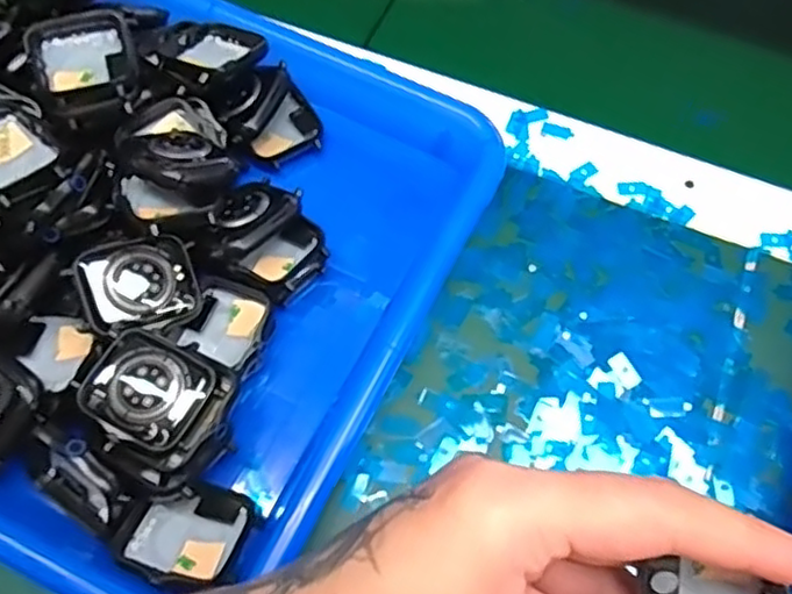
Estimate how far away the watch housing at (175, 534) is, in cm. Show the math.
Edges: (114, 534), (247, 534)
Actual size ≈ 4.9 cm
Apparent size = 247 − 114 = 133 px
Focal length ≈ 730 px
Distance = focal length × actual size / apparent size = 730 × 4.9 / 133 = 26.9 cm
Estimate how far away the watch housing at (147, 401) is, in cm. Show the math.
Edges: (100, 356), (214, 433)
Actual size ≈ 5.0 cm
Apparent size = √((214 − 100)² + (433 − 356)²) = 138 px
Distance = focal length × actual size / apparent size = 730 × 5.0 / 138 = 26.4 cm
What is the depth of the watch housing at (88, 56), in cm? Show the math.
Edges: (31, 74), (137, 53)
Actual size ≈ 4.6 cm
Apparent size = √((137 − 31)² + (74 − 53)²) = 108 px
Distance = focal length × actual size / apparent size = 730 × 4.6 / 108 = 31.1 cm
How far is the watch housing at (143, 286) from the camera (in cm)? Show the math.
Edges: (79, 298), (194, 271)
Actual size ≈ 4.6 cm
Apparent size = √((194 − 79)² + (298 − 271)²) = 118 px
Distance = focal length × actual size / apparent size = 730 × 4.6 / 118 = 28.5 cm
